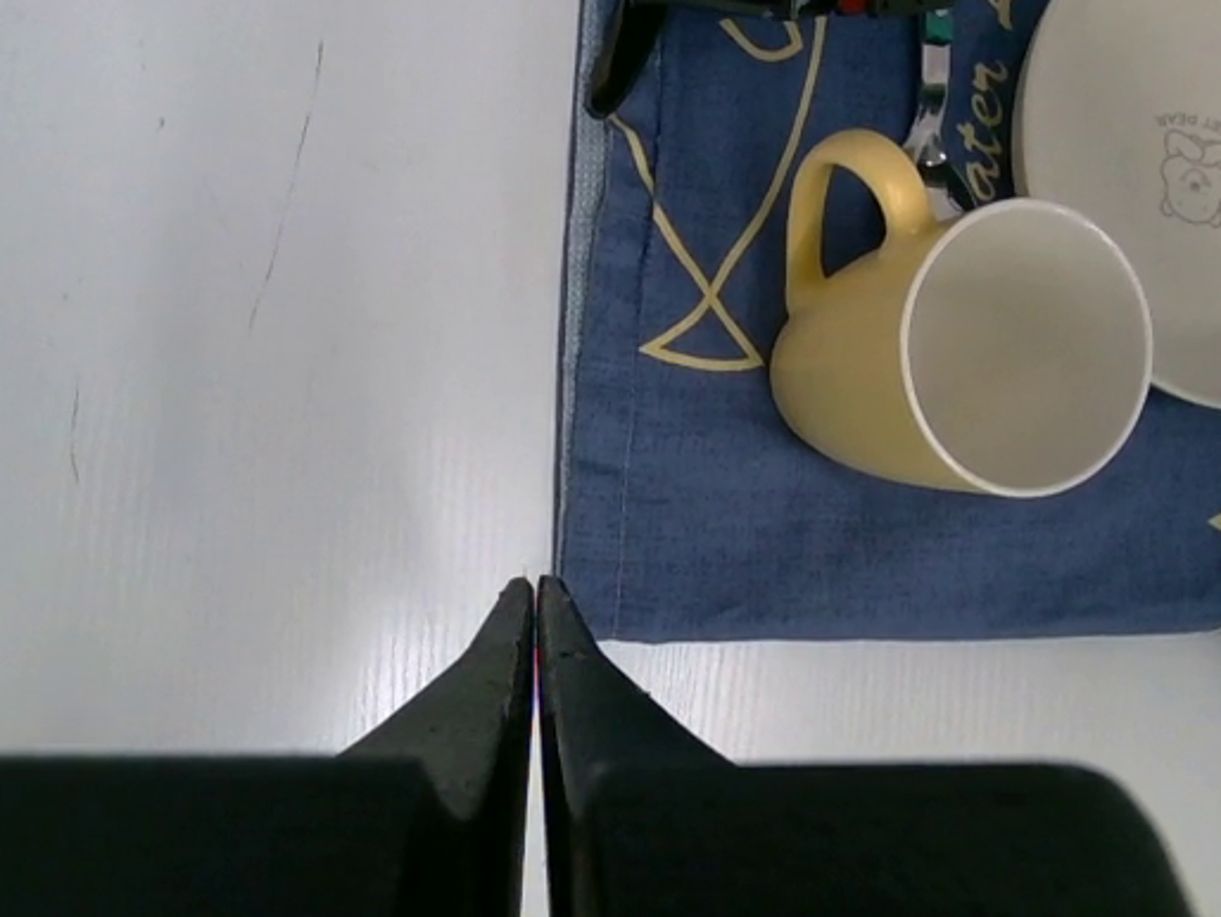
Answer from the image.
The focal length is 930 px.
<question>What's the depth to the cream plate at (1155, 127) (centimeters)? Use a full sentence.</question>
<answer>Seen from the camera, the cream plate at (1155, 127) lies at a depth of 37 centimeters.</answer>
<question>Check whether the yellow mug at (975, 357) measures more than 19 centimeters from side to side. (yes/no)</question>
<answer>no</answer>
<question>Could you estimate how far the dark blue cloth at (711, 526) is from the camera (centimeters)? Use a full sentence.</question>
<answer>The dark blue cloth at (711, 526) has a depth from the camera of 33 centimeters.</answer>
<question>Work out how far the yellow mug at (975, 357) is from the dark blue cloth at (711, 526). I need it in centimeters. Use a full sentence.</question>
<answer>The dark blue cloth at (711, 526) lies at a distance from the yellow mug at (975, 357) of about 10 centimeters.</answer>
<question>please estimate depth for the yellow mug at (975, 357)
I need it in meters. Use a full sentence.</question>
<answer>Measured from the camera, the yellow mug at (975, 357) is 0.30 meters away.</answer>
